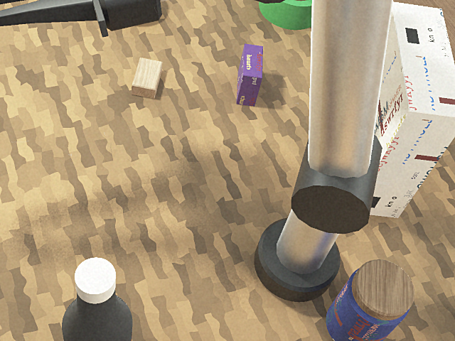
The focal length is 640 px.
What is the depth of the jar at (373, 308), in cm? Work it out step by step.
Actual size ≈ 6.5 cm
Edge pixels: (342, 287), (397, 324)
Size in the image = sqrt((397 - 342)^2 + (324 - 287)^2) = 66 px
Distance from the camera = focal length * actual size / size in the image = 640 * 6.5 / 66 = 63.0 cm
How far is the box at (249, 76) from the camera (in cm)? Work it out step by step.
Actual size ≈ 8.3 cm
Edge pixels: (245, 104), (254, 44)
Size in the image = sqrt((254 - 245)^2 + (104 - 44)^2) = 61 px
Distance from the camera = focal length * actual size / size in the image = 640 * 8.3 / 61 = 87.1 cm
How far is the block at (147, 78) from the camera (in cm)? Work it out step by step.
Actual size ≈ 3.3 cm
Edge pixels: (135, 75), (158, 81)
Size in the image = sqrt((158 - 135)^2 + (81 - 75)^2) = 24 px
Distance from the camera = focal length * actual size / size in the image = 640 * 3.3 / 24 = 88.0 cm
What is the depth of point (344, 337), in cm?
69.9
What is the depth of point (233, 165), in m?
0.847
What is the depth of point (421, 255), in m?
0.809
